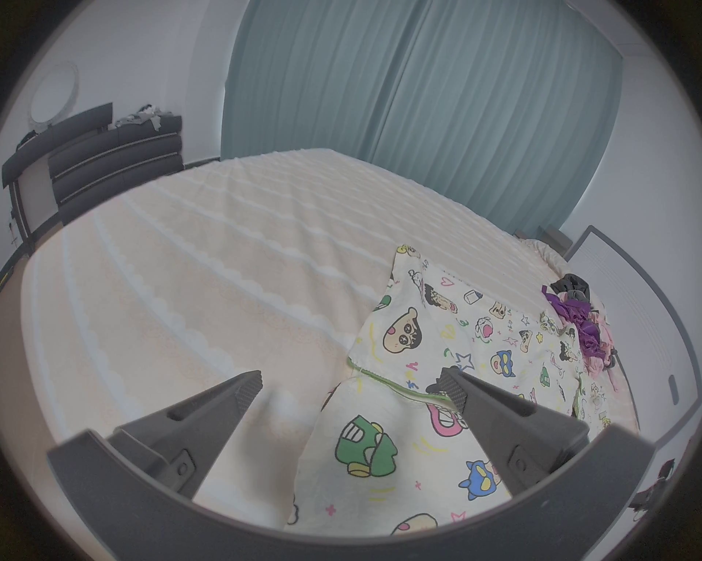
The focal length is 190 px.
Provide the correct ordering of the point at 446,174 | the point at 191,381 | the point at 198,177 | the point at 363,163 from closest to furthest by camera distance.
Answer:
the point at 191,381 < the point at 198,177 < the point at 363,163 < the point at 446,174

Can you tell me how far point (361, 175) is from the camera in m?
0.711

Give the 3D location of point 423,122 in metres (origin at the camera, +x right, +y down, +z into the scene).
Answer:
(0.509, -1.092, 1.020)

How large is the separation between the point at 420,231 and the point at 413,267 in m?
0.225

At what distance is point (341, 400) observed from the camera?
0.424 feet

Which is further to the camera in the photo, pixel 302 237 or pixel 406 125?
pixel 406 125

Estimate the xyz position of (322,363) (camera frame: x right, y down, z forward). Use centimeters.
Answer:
(-2.3, 7.0, 15.2)

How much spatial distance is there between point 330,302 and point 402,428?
13.7 centimetres

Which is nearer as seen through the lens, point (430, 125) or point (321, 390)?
point (321, 390)

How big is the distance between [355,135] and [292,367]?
1566 millimetres

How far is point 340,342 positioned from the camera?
0.172 meters

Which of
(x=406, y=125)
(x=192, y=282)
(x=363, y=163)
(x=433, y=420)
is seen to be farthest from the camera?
(x=406, y=125)

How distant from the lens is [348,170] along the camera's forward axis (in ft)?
2.373

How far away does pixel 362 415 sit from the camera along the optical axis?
12.4 cm

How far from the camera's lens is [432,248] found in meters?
0.387

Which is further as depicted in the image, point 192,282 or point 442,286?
point 442,286

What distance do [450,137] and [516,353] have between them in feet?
4.711

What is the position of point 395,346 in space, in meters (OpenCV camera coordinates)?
(0.045, 0.067, 0.183)

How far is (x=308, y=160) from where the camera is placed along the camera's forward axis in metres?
0.685

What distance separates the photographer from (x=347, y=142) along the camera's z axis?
124.7 cm

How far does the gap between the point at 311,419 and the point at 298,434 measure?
0.57 inches

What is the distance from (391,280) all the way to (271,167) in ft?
1.737

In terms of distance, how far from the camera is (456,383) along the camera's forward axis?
0.073 metres
